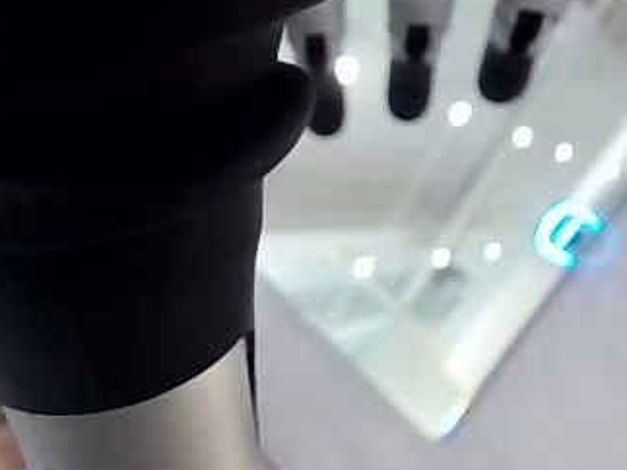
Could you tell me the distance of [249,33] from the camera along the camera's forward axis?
6.3 centimetres

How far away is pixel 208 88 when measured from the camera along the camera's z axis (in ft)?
0.21

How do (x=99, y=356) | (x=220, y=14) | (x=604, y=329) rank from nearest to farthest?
(x=220, y=14)
(x=99, y=356)
(x=604, y=329)

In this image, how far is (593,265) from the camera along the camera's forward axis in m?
0.57

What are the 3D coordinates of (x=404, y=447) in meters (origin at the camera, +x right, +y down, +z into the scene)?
(0.111, 0.256, 0.733)

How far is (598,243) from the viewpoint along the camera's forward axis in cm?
56.6

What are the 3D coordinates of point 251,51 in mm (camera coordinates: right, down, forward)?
(-7, -21, 65)

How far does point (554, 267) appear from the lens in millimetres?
598

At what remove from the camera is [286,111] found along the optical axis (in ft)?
0.23

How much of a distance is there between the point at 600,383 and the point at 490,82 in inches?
20.60

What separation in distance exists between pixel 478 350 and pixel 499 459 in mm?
115

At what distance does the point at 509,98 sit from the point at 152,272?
0.351 feet

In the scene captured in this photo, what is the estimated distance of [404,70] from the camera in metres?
0.15

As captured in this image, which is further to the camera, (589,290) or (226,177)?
(589,290)

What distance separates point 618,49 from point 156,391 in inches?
23.39

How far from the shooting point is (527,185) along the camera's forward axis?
614 millimetres

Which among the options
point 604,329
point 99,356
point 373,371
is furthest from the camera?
point 373,371

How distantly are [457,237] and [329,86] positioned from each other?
1.821 ft

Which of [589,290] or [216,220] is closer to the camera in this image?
[216,220]

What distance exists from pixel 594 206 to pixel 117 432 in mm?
571

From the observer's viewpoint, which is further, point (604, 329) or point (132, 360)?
point (604, 329)

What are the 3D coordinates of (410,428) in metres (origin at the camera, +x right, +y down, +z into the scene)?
(0.118, 0.232, 0.727)

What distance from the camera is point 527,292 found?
24.41 inches
